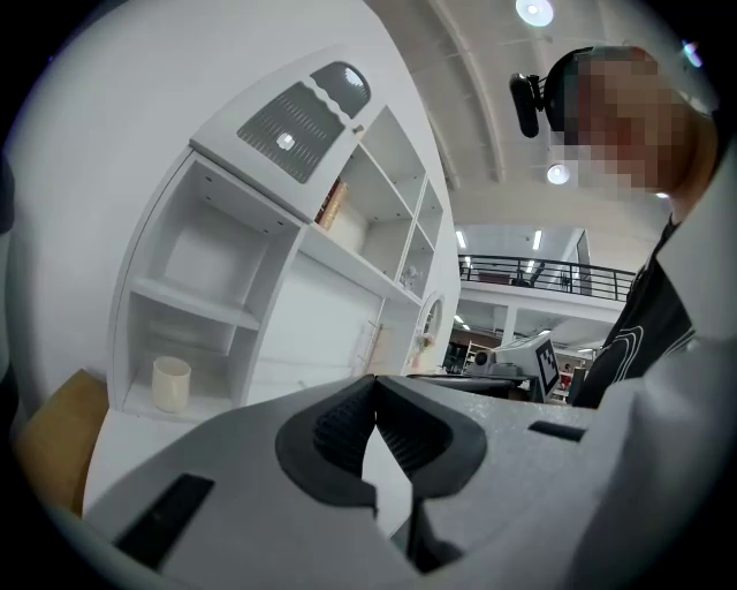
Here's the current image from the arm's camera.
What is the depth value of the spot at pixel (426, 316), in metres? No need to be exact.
Close to 1.50 metres.
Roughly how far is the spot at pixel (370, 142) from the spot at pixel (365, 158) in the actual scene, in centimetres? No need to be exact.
Around 36 centimetres.
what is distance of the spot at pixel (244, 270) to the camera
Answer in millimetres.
I'd estimate 472 millimetres.
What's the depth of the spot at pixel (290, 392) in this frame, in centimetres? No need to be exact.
62 centimetres from the camera.
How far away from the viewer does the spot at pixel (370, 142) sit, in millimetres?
688 millimetres, roughly.
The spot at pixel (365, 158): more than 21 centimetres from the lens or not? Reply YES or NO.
YES.
